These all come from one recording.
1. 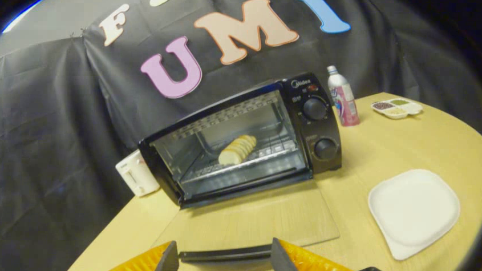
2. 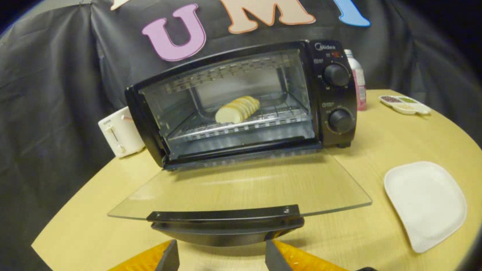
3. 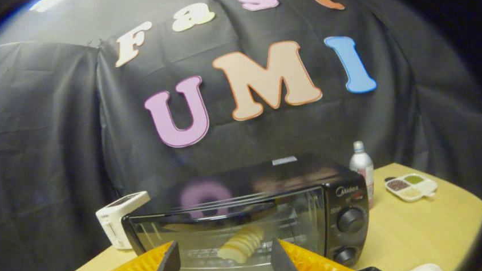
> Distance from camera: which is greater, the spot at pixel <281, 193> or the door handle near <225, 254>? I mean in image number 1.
The spot at pixel <281, 193>
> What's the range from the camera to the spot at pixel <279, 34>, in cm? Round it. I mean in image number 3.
67 centimeters
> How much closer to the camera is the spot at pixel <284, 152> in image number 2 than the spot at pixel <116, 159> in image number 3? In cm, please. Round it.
51 centimeters
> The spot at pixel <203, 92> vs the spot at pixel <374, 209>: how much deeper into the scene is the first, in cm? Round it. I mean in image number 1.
62 centimeters
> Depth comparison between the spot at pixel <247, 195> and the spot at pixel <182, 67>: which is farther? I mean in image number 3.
The spot at pixel <182, 67>
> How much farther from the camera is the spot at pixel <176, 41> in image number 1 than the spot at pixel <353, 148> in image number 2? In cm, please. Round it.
44 centimeters
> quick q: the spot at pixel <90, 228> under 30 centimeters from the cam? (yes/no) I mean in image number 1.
No
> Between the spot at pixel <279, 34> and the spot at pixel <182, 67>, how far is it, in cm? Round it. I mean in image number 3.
44 centimeters
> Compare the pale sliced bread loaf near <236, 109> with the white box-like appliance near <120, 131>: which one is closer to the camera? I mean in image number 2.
The pale sliced bread loaf
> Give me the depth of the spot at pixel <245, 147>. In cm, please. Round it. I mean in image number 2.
29 centimeters
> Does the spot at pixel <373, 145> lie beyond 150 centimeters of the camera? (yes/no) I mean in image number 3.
No
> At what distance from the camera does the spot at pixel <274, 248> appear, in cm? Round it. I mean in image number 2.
11 centimeters
